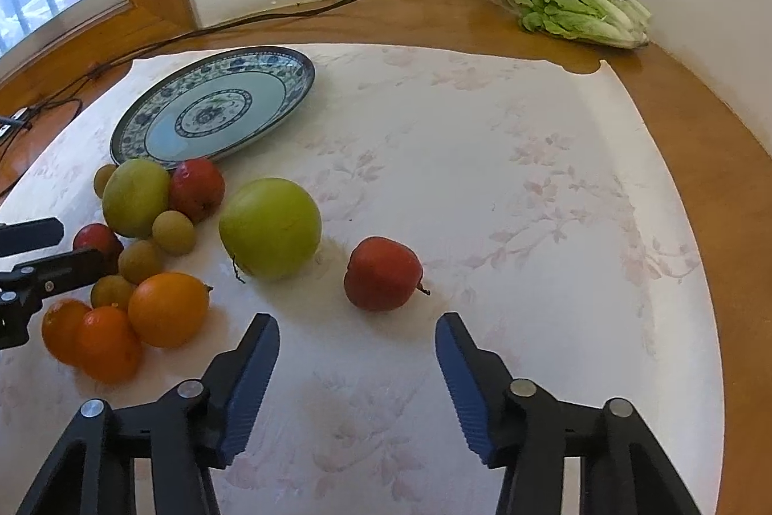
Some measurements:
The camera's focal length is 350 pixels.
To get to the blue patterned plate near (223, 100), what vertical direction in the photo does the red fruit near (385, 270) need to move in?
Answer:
up
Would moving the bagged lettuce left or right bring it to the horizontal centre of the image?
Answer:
left
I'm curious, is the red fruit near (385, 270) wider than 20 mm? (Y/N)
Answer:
Y
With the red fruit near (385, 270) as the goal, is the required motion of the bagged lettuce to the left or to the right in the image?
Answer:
left
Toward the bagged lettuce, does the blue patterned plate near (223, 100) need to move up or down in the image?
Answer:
up
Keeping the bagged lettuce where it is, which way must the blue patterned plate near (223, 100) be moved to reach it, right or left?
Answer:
right
